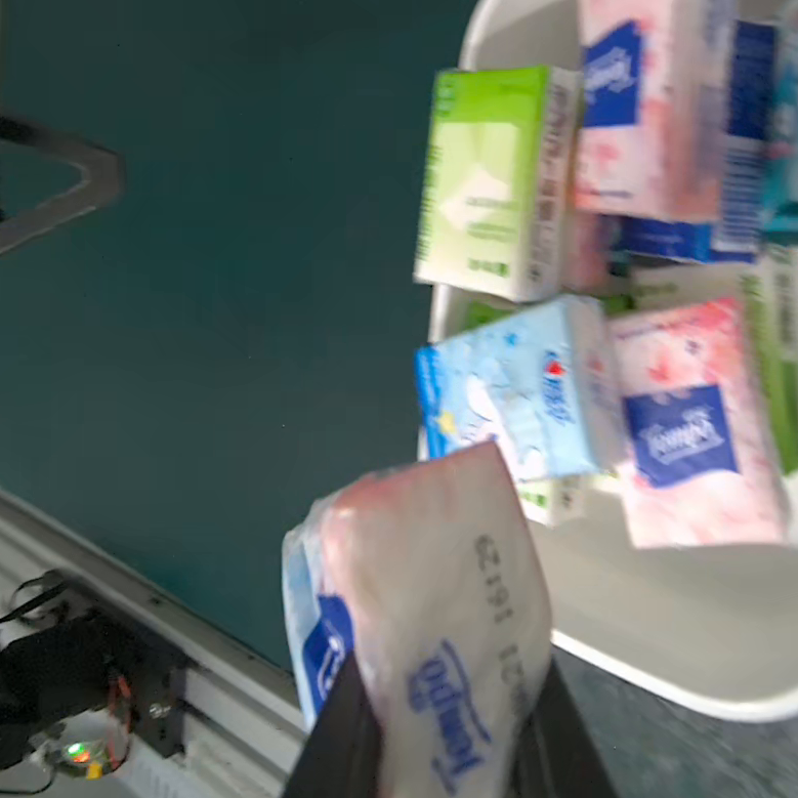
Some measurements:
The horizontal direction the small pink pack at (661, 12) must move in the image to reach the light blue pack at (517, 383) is left.
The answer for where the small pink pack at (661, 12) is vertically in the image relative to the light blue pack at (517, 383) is up.
